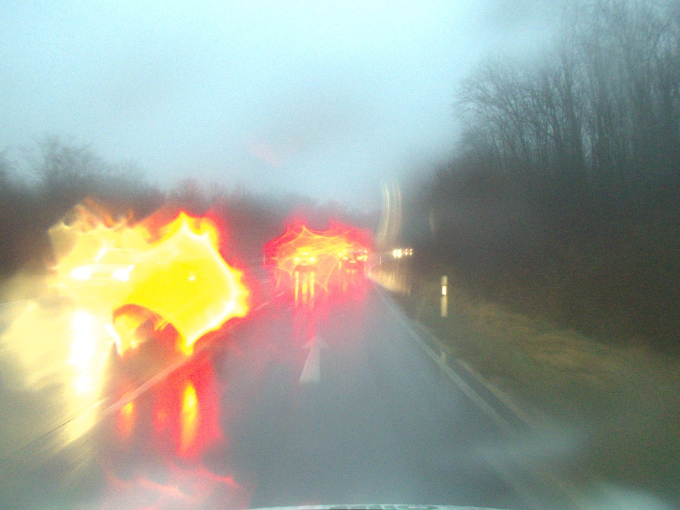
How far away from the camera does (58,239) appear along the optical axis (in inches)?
1545

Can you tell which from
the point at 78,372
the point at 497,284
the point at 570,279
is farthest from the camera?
the point at 497,284

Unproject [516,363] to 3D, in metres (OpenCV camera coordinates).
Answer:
(2.45, 1.43, 9.51)

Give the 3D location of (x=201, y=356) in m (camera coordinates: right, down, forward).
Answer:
(-2.26, 1.58, 11.25)

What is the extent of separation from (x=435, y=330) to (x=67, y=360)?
714 cm

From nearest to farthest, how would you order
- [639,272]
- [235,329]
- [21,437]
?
[21,437] → [235,329] → [639,272]

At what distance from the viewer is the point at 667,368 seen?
983cm

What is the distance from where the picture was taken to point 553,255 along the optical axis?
72.1ft

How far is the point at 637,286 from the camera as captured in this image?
16.1 meters

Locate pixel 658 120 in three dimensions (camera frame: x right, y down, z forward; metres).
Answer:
(16.13, -6.48, 34.54)

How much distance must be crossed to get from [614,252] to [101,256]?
15378mm

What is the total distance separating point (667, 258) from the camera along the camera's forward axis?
15129 millimetres

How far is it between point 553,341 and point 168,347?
658 centimetres

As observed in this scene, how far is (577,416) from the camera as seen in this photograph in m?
6.55

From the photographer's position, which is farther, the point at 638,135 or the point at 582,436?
the point at 638,135

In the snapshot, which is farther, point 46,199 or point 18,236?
point 46,199

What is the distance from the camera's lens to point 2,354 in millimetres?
10524

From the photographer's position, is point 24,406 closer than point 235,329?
Yes

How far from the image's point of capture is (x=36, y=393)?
735 cm

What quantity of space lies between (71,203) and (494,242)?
28.5 metres

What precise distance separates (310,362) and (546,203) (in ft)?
69.9

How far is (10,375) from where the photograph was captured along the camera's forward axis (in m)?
8.48

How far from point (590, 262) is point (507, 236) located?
9.09 metres
